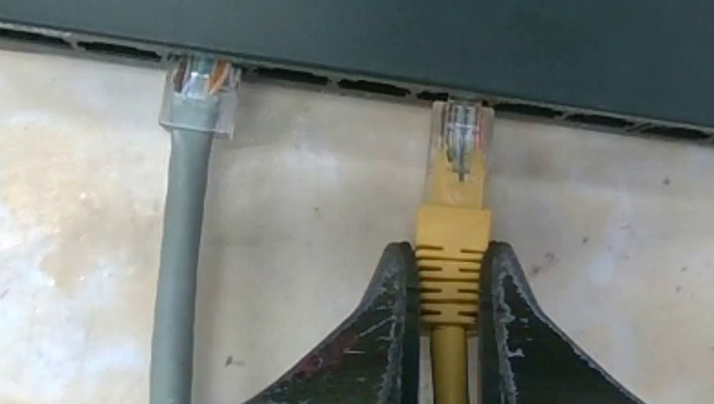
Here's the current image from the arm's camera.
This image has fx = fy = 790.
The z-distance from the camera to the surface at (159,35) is 13.0 centimeters.
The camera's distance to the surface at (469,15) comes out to 13.2 centimeters.
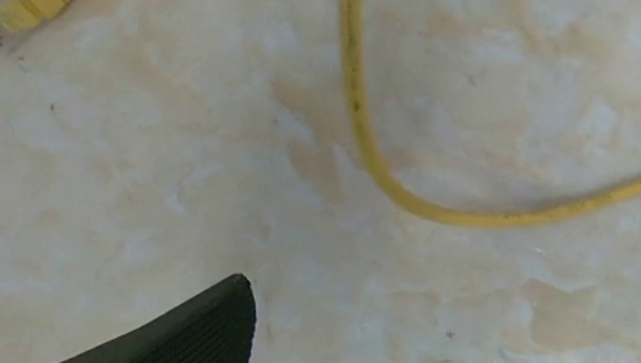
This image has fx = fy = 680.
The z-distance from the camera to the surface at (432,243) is 25.7 centimeters.
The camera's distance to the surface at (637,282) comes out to 25.3 centimeters.
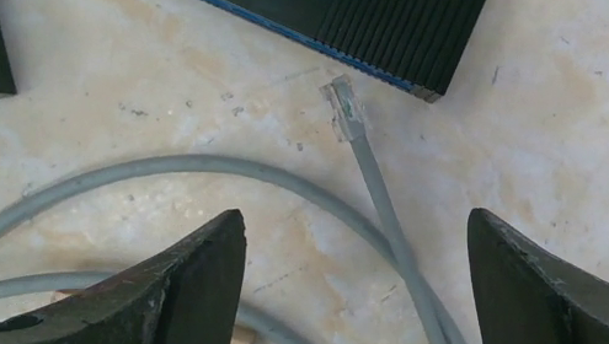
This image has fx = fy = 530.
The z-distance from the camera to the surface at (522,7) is 20.7 centimeters.
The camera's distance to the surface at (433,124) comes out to 21.2 centimeters.
